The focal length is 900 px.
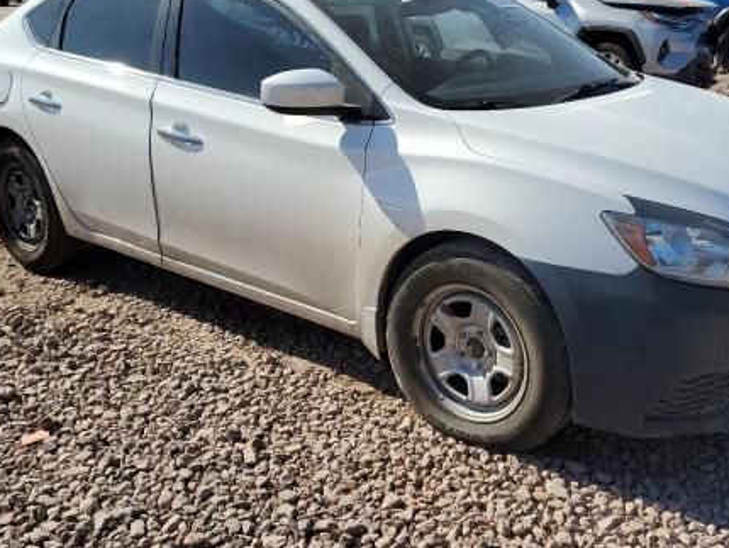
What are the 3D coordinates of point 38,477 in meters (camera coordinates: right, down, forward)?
(-1.11, 0.69, 3.16)

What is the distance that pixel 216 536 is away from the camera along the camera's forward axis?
9.26 feet

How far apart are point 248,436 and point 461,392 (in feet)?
2.65

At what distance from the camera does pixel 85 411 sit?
3.60 metres

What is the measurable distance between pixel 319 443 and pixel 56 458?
3.04 ft

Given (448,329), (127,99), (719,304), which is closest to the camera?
(719,304)

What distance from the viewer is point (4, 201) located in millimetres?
5030

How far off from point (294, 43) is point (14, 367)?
6.05 ft

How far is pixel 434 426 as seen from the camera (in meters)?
3.33

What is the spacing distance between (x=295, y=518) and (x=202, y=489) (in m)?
0.36

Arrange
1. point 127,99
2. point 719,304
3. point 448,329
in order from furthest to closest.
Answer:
point 127,99
point 448,329
point 719,304

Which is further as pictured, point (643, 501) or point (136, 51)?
point (136, 51)

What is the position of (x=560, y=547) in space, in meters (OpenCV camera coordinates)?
(0.60, 0.83, 2.74)

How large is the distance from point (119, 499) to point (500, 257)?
1483 mm

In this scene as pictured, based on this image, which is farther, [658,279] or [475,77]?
[475,77]

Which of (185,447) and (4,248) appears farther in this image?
(4,248)

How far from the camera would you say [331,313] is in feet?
11.6

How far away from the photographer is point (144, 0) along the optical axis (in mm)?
4177

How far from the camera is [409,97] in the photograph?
3.28 m

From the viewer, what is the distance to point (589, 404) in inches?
114

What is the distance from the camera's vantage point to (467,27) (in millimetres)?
3955

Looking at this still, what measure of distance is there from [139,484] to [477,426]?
46.1 inches

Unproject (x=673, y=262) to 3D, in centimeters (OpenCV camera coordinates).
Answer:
(95, -4, 271)
